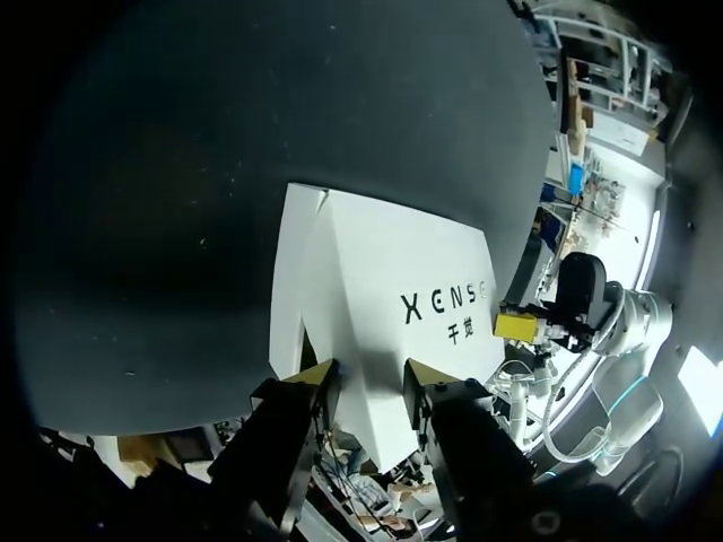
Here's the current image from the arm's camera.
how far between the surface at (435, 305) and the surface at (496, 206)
about 27.6 centimetres
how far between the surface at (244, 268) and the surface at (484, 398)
about 14.1 centimetres
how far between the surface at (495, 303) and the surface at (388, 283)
about 16.6 centimetres
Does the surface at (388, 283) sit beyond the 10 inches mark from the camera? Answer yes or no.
no
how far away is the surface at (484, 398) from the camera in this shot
about 7.1 centimetres
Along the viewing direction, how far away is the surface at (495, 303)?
about 23.0 centimetres
